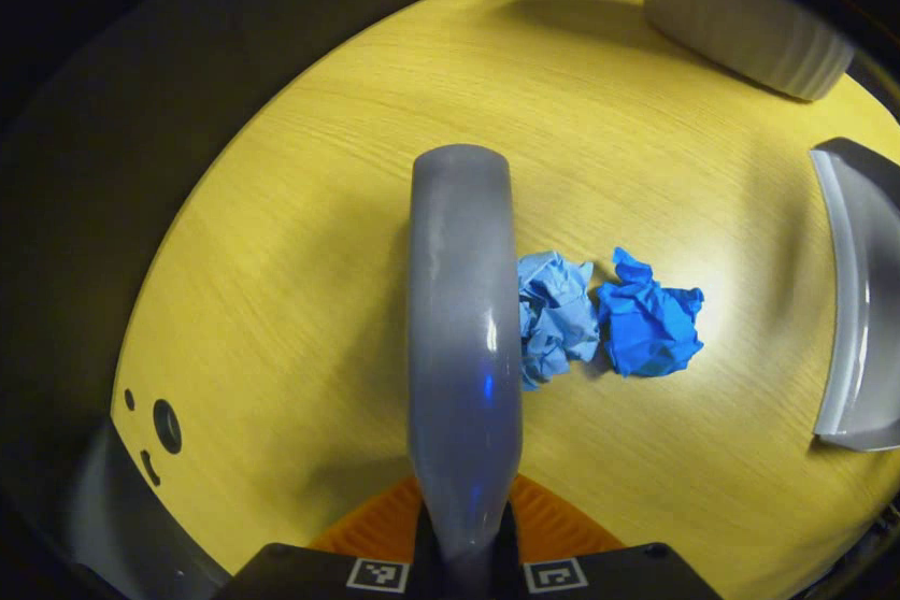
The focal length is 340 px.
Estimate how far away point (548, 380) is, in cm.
13.0
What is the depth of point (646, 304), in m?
0.116
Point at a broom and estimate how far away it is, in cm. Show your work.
Position in the image: (463, 325)
Endpoints: (408, 423), (520, 422)
Size in the image = sqrt((520 - 408)**2 + (423 - 422)**2) = 112 px
True size ~ 3.5 cm
Depth = focal length * true size / size in the image = 340 * 3.5 / 112 = 10.6 cm
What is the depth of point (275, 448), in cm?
16.4
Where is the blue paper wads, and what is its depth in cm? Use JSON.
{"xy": [610, 311], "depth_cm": 12.4}
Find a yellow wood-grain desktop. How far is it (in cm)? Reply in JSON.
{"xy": [295, 250], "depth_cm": 17.4}
